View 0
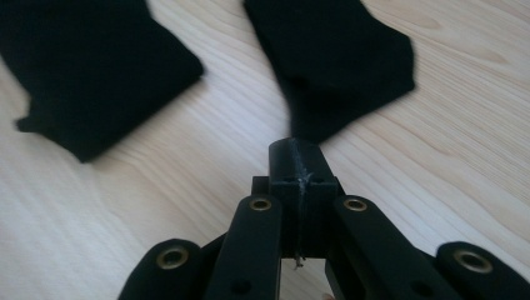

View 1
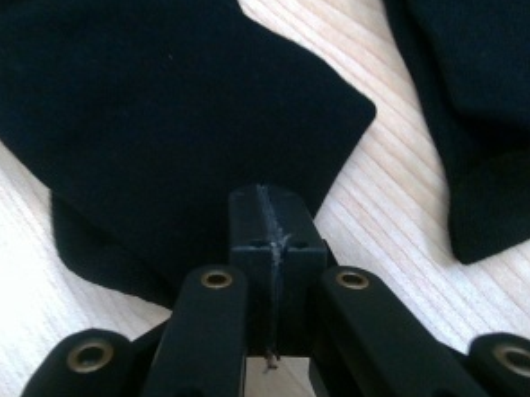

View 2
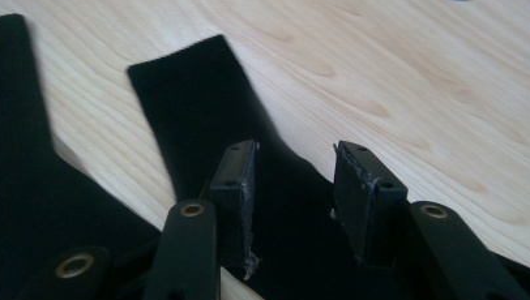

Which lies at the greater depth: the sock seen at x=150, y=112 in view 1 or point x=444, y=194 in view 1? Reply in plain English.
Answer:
Point x=444, y=194 in view 1 is more distant.
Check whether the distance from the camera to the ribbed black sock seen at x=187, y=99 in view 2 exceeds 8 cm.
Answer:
Yes
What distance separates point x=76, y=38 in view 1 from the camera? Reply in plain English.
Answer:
Point x=76, y=38 in view 1 sits about 12.2 cm away.
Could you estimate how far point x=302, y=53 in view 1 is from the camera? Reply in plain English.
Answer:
The camera is 13.9 cm from point x=302, y=53 in view 1.
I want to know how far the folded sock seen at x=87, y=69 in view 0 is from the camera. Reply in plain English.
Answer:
Looks like 15.9 cm.
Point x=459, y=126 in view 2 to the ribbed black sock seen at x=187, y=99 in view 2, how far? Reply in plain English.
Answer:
Just about 20.2 cm.
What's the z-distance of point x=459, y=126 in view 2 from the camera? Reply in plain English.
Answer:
21.3 cm.
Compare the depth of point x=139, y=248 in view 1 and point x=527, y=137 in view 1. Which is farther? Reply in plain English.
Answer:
Point x=527, y=137 in view 1 is deeper.
